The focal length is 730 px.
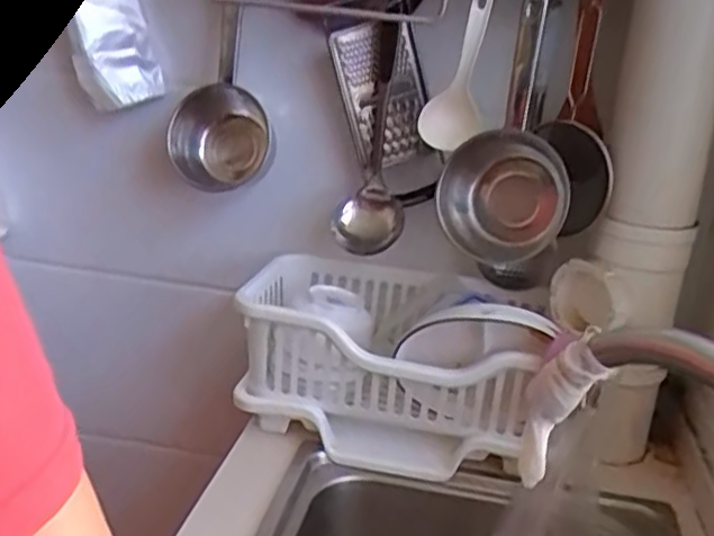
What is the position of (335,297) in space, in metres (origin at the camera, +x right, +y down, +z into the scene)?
(-0.028, 0.039, 0.972)

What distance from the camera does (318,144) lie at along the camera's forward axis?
3.396ft

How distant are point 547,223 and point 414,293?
0.683 feet

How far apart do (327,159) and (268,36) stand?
0.20m

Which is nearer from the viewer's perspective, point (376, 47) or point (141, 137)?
point (376, 47)

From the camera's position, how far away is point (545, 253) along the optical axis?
949mm

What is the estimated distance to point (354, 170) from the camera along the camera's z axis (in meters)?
1.03

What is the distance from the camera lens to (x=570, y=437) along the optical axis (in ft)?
2.83

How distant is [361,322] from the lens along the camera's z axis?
947 millimetres

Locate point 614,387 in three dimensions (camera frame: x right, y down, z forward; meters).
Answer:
(0.310, 0.144, 0.884)

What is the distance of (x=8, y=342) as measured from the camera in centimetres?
26.8

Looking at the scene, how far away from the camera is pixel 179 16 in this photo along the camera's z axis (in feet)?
3.38

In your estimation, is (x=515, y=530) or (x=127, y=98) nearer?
(x=515, y=530)

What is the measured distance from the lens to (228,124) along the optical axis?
107.2 centimetres

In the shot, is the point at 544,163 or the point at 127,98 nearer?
the point at 544,163

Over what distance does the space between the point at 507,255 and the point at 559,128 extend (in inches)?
6.62

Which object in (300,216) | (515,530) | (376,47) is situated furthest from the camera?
(300,216)

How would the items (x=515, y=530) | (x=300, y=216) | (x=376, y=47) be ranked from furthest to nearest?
(x=300, y=216) → (x=376, y=47) → (x=515, y=530)

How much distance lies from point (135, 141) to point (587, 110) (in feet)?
2.13

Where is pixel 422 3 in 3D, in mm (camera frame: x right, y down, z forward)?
(85, -343, 955)

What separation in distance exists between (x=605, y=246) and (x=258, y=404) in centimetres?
47.2

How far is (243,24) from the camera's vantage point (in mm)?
1069

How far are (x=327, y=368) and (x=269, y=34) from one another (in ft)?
1.60
